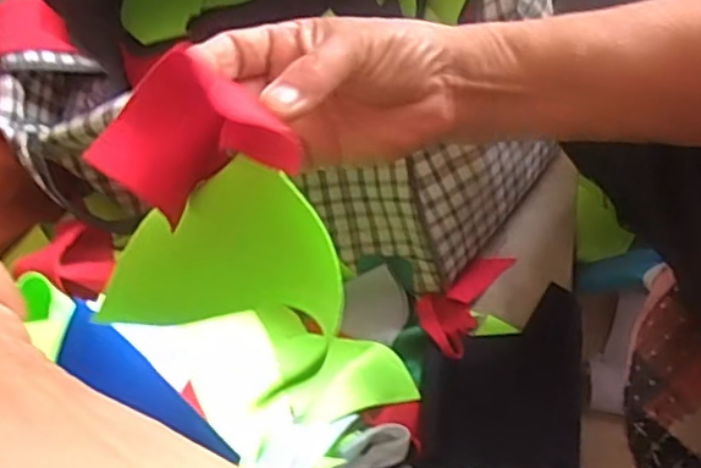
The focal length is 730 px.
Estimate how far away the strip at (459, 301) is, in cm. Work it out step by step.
Opposite edges: (506, 257), (448, 356)
True size ≈ 10.5 cm
Size in the image = √((506 - 448)² + (356 - 257)²) = 115 px
Distance from the camera = focal length · true size / size in the image = 730 · 10.5 / 115 = 66.7 cm
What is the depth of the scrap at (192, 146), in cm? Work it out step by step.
Opposite edges: (152, 64), (297, 173)
True size ≈ 7.4 cm
Size in the image = √((297 - 152)² + (173 - 64)²) = 181 px
Distance from the camera = focal length · true size / size in the image = 730 · 7.4 / 181 = 29.8 cm
